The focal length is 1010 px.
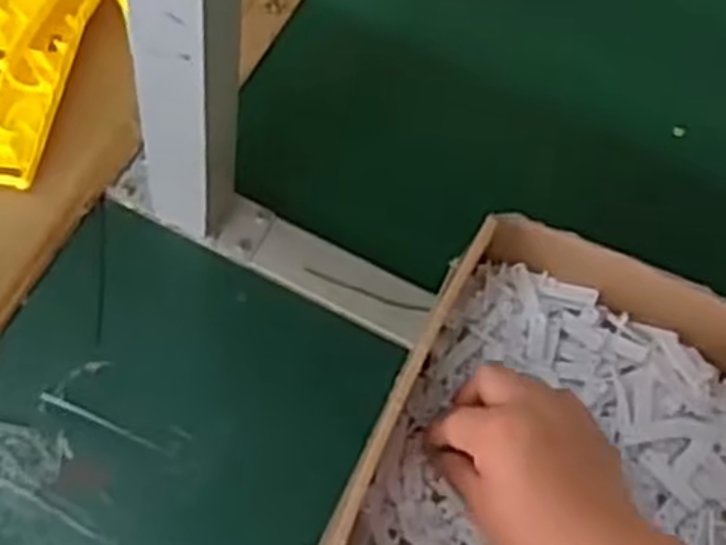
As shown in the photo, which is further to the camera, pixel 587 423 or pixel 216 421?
pixel 216 421

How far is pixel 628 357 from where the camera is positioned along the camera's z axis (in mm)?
532

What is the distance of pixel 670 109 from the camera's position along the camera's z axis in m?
0.884

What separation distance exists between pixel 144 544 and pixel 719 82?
23.61 inches

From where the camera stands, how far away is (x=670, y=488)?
51.1cm

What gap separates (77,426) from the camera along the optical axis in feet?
1.954

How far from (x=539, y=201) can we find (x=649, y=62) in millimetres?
158

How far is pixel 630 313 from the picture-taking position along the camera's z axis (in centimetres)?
53.3

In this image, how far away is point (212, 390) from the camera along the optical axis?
2.000ft

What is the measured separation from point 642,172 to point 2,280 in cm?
56.0

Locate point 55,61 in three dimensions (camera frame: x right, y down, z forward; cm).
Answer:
(-20.3, -13.9, 66.4)

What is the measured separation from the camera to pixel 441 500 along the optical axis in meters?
0.515

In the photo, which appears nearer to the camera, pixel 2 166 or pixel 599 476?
pixel 599 476

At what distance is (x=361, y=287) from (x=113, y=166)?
0.179 metres

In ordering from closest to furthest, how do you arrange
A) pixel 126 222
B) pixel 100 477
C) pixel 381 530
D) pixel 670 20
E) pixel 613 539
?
pixel 613 539, pixel 381 530, pixel 100 477, pixel 126 222, pixel 670 20

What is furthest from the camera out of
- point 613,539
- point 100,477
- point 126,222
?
point 126,222

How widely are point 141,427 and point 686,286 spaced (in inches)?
12.53

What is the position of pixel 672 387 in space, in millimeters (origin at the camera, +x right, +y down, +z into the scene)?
(159, 59, 524)

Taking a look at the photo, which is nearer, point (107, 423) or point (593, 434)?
point (593, 434)

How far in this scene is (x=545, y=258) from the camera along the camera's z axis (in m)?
0.526

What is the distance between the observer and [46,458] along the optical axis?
585 mm

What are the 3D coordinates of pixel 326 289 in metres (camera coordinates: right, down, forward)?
(-0.023, 0.011, 0.650)
